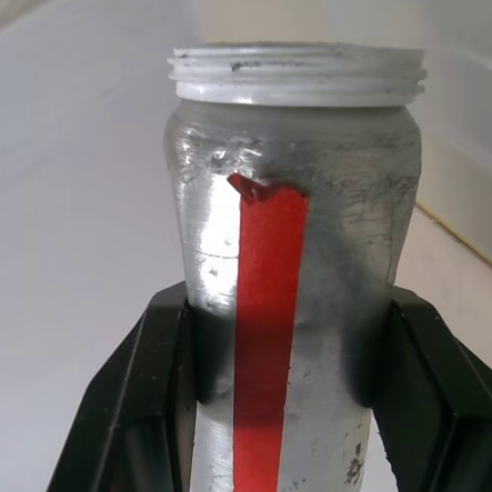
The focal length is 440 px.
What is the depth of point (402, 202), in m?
0.070
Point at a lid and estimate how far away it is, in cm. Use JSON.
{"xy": [315, 74], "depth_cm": 5.9}
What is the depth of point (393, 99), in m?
0.064
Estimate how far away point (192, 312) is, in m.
0.082
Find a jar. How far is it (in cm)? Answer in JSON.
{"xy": [293, 139], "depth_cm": 6.0}
